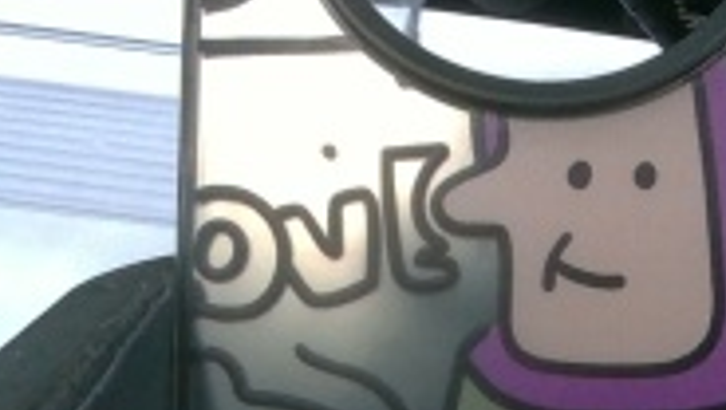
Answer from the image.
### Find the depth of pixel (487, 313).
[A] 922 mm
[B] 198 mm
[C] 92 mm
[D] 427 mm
C

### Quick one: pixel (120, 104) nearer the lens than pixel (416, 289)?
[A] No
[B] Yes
A

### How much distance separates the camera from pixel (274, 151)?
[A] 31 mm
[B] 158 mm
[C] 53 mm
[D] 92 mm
D

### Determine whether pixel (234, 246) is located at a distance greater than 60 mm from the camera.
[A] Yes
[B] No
A

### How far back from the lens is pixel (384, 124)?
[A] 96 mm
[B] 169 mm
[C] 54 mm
A

